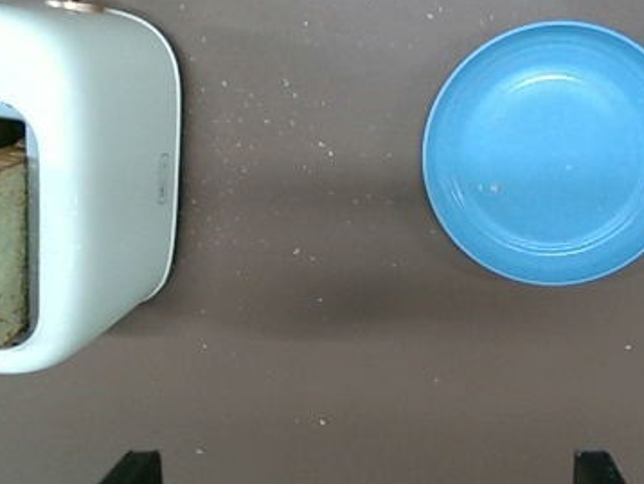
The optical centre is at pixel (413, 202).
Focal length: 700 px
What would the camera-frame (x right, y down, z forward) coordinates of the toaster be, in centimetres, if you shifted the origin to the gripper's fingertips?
(-18.4, -13.3, 22.9)
